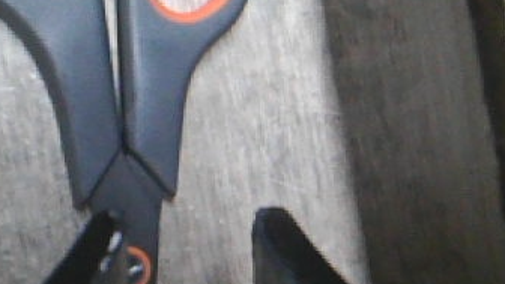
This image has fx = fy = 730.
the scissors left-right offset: 18mm to the left
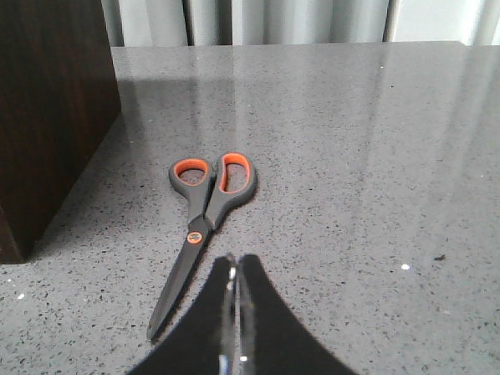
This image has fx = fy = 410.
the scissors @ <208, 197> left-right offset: 21mm to the left
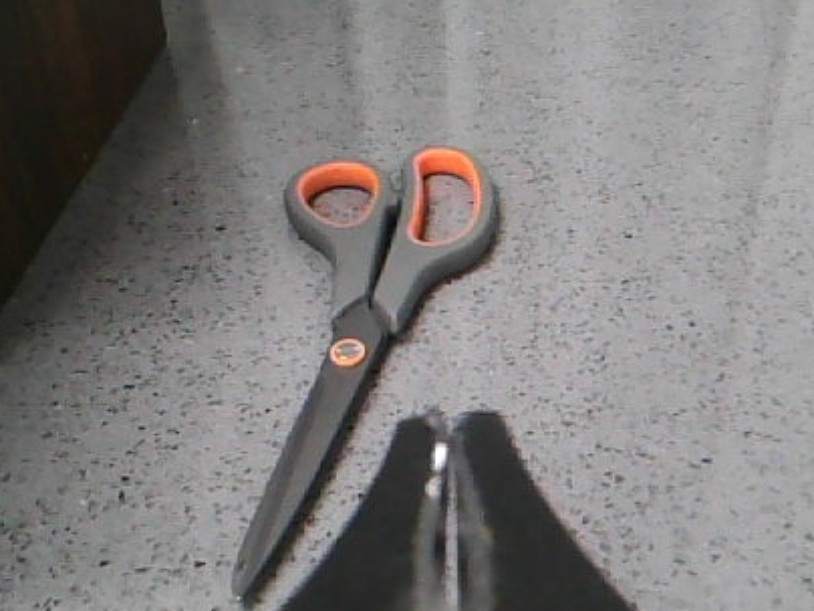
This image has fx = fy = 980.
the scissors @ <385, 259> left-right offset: 19mm to the left
